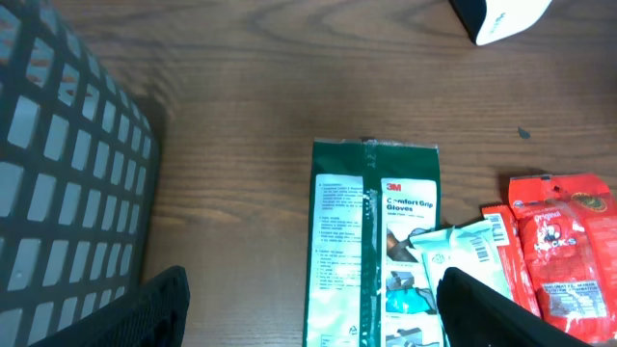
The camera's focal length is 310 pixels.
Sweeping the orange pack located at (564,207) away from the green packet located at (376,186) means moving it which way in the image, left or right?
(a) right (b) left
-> a
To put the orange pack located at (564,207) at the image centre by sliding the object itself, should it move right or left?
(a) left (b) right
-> a
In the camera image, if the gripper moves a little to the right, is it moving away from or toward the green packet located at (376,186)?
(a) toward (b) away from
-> a
